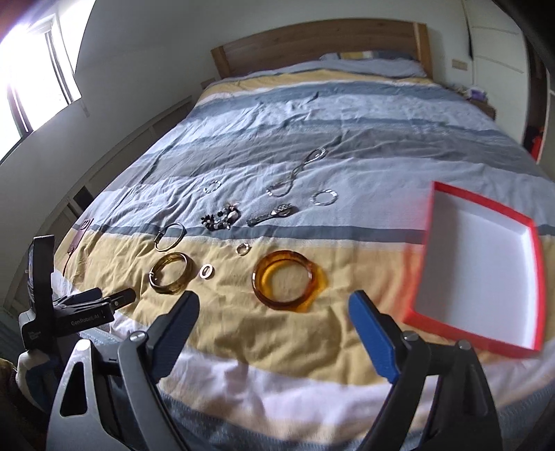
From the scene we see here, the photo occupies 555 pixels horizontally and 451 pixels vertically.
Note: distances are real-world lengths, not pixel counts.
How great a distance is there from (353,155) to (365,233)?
20.9 centimetres

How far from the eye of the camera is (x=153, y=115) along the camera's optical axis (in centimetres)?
143.2

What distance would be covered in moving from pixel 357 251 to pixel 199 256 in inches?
8.99

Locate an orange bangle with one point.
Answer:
(290,279)

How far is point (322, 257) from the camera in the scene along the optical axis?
258mm

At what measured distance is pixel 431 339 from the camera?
6.02 inches

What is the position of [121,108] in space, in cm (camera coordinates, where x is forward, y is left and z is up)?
(111.7, 118.0, 96.8)

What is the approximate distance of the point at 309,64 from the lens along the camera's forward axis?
112.6cm

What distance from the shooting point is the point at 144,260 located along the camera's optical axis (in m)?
0.33

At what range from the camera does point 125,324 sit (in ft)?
0.84

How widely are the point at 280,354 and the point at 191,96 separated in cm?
240.9

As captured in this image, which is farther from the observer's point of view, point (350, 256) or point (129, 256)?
point (129, 256)

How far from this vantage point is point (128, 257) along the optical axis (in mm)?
361

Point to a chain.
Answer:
[298, 172]

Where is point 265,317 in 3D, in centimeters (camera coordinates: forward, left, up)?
(21.4, 0.9, -8.9)

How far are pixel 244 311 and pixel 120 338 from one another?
217mm

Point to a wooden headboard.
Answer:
[312,45]

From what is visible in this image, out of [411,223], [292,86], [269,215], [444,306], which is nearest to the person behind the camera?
[444,306]

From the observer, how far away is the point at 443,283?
0.19m

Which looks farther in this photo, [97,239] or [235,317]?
[97,239]
